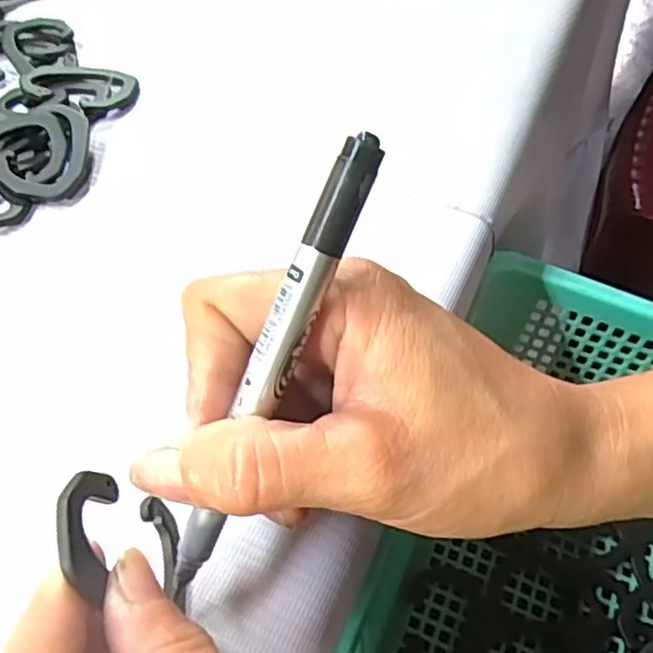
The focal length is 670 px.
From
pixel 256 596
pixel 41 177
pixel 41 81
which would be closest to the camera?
pixel 256 596

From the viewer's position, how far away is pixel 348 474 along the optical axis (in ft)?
0.471

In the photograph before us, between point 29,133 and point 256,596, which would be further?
point 29,133

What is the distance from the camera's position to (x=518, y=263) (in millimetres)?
320

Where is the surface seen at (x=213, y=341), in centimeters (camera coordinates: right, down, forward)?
(-2.7, 0.4, 16.2)

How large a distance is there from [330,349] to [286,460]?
0.030 meters

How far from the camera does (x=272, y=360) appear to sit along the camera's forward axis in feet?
0.500

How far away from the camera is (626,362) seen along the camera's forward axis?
331mm

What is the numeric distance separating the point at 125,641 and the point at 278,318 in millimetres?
75

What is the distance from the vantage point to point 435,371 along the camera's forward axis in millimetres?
152

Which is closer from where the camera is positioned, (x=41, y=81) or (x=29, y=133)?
(x=29, y=133)

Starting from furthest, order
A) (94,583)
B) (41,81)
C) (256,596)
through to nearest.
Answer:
(41,81), (256,596), (94,583)

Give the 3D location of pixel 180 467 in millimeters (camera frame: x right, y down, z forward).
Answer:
(-33, 32, 150)

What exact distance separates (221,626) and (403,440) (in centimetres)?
7.7

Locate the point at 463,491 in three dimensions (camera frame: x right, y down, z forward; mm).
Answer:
(31, 37, 149)

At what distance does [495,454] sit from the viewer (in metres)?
0.151

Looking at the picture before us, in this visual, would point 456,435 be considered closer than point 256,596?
Yes

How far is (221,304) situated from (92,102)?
0.203 metres

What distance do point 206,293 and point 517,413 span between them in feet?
0.257

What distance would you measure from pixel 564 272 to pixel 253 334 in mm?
203

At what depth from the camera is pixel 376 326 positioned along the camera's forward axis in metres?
0.154

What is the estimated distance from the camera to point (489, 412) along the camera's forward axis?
152 millimetres

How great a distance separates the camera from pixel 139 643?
13.9 centimetres
